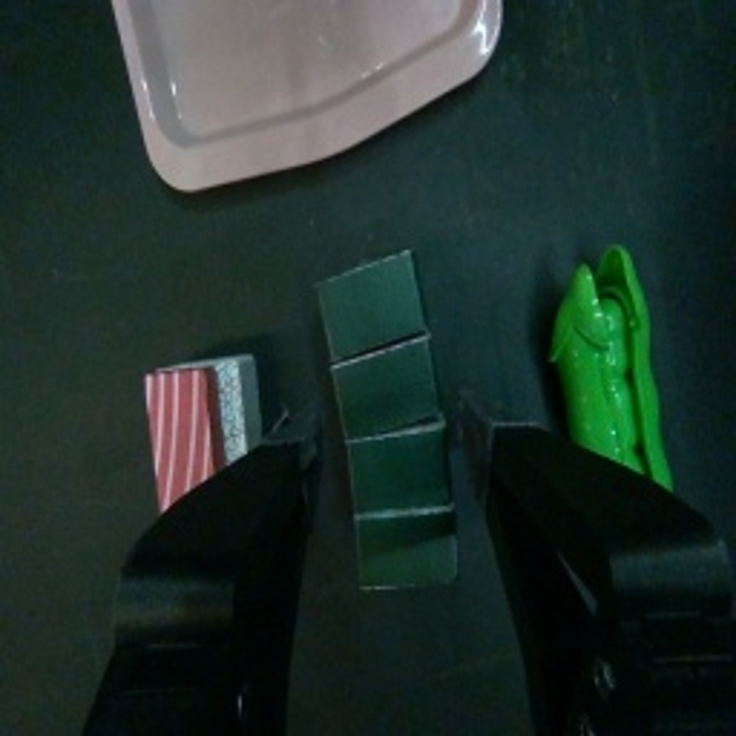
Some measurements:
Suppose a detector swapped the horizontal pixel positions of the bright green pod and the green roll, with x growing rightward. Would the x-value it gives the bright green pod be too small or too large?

too small

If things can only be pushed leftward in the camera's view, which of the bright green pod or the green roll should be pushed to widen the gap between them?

the green roll

